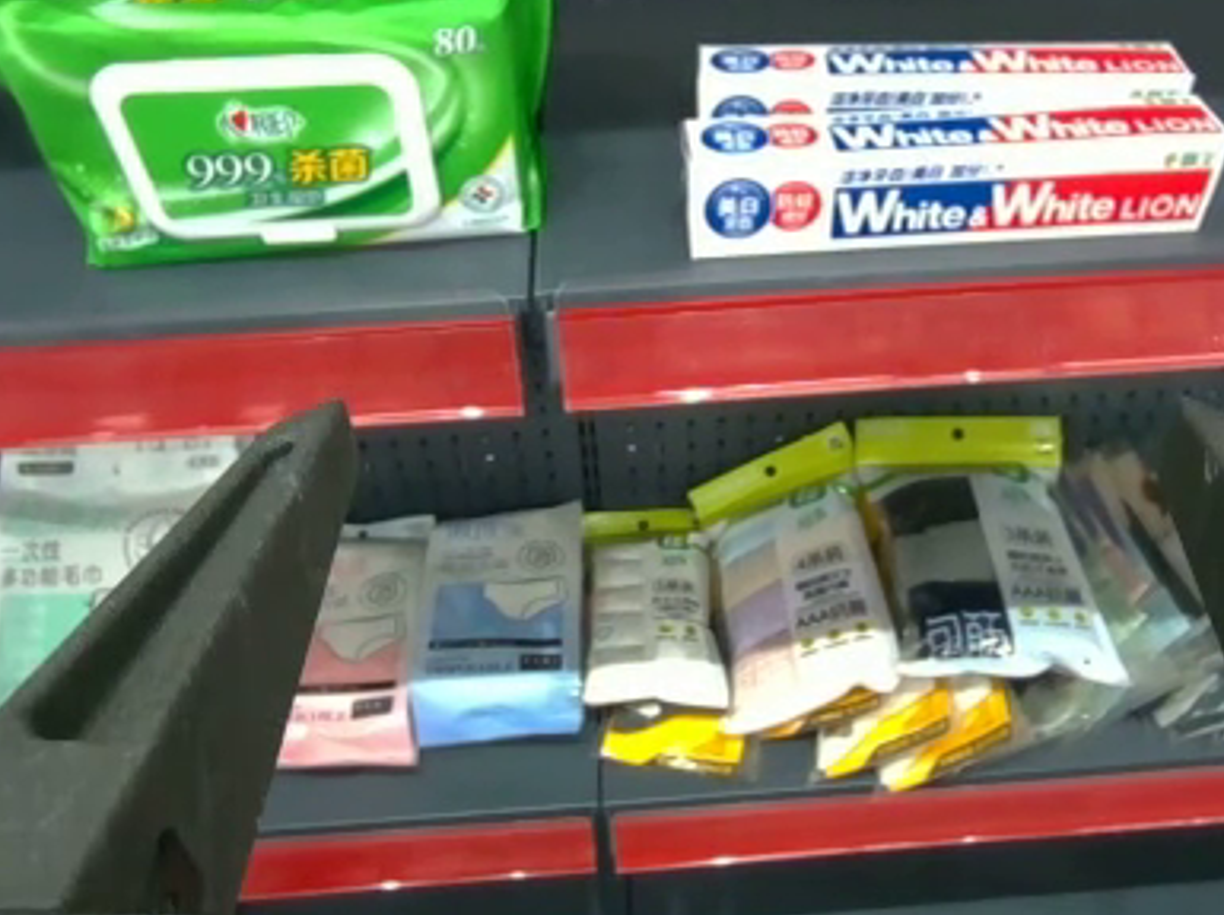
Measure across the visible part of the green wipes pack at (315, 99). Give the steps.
Actual span ≈ 18.1 cm
Edge pixels: (28, 115), (542, 88)
Span in pixels = √((542 − 28)² + (115 − 88)²) = 515 px
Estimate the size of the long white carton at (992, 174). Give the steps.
Actual span ≈ 20.0 cm
Edge pixels: (686, 190), (1223, 163)
Span in pixels = √((1223 − 686)² + (190 − 163)²) = 538 px
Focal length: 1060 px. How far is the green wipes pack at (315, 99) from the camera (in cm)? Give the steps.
Distance from the camera = focal length × actual span ÷ span in pixels = 1060 × 18.1 ÷ 515 = 37.3 cm
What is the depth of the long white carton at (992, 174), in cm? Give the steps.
Distance from the camera = focal length × actual span ÷ span in pixels = 1060 × 20.0 ÷ 538 = 39.4 cm
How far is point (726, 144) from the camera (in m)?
0.38
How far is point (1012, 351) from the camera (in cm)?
39.7
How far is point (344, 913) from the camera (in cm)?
90.6
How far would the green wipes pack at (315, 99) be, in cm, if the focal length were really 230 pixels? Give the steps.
Distance from the camera = focal length × actual span ÷ span in pixels = 230 × 18.1 ÷ 515 = 8.1 cm
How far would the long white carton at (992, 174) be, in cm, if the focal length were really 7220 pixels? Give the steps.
Distance from the camera = focal length × actual span ÷ span in pixels = 7220 × 20.0 ÷ 538 = 268.4 cm
